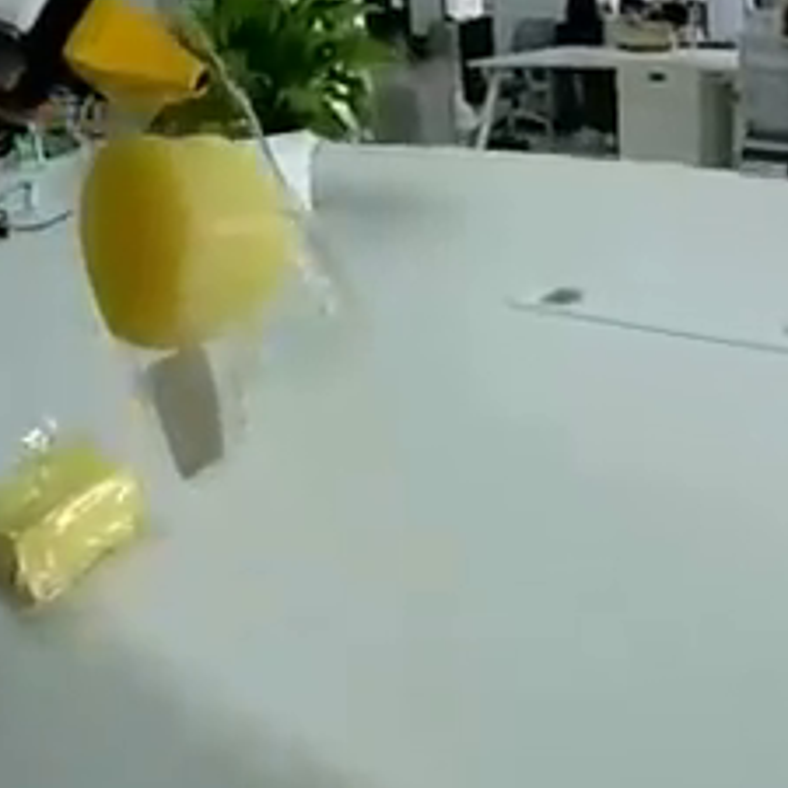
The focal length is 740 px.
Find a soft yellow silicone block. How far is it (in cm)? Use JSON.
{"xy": [187, 222], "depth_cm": 22.4}
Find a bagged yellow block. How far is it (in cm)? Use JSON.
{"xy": [64, 509], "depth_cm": 35.5}
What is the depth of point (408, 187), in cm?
110.2
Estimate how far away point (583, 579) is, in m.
0.339
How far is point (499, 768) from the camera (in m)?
0.242
